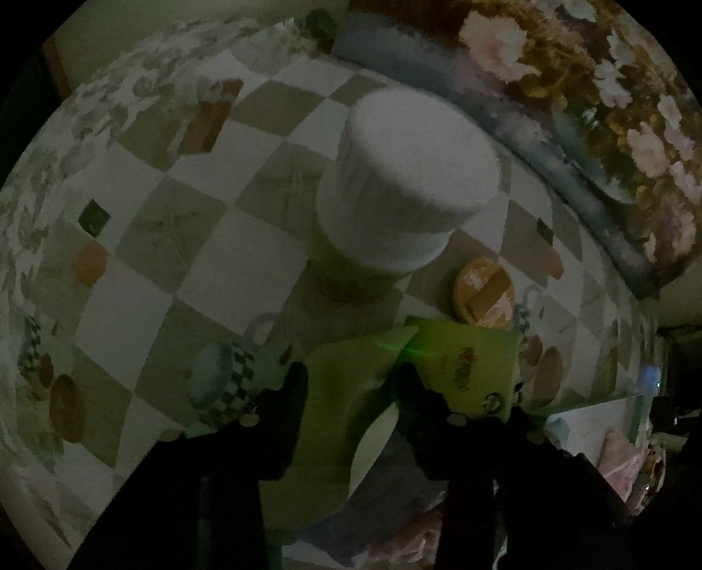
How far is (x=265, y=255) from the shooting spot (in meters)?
0.151

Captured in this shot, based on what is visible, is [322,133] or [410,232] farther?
[322,133]

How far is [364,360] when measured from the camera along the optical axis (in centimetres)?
12.6

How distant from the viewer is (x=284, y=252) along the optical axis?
0.504 feet

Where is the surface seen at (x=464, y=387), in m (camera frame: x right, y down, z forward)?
(0.055, 0.041, 0.116)

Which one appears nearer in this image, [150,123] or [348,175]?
[348,175]

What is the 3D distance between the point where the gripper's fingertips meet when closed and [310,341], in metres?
0.030

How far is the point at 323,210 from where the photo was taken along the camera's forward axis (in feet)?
0.314

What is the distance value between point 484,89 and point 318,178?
0.665ft

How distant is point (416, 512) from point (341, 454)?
0.218 feet

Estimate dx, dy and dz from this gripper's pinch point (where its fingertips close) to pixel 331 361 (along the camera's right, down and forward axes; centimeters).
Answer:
(-0.9, -0.5, 0.2)

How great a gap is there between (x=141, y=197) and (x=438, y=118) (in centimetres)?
18.6

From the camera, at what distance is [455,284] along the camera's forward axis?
0.532 feet

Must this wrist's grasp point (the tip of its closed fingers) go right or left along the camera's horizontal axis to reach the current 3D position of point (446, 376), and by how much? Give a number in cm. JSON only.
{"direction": "right", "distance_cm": 4.7}

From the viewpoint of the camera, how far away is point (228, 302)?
141 mm

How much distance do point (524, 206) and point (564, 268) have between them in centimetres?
7.5

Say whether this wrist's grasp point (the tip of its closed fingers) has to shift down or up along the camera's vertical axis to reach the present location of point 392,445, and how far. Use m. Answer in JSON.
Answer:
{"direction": "down", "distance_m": 0.047}

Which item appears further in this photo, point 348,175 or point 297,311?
point 297,311

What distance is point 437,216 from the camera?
0.215 feet

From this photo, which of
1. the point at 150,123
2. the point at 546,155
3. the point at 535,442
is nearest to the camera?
the point at 535,442

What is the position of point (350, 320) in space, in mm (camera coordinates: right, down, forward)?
(1, 11, 155)

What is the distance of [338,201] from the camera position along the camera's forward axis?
0.277ft

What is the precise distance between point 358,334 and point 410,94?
0.123m

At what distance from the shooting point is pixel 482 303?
0.157 m

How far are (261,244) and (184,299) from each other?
0.057m

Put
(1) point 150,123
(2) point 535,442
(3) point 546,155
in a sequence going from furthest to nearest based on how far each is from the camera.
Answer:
1. (3) point 546,155
2. (1) point 150,123
3. (2) point 535,442

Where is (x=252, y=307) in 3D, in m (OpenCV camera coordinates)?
(-0.054, 0.004, 0.144)
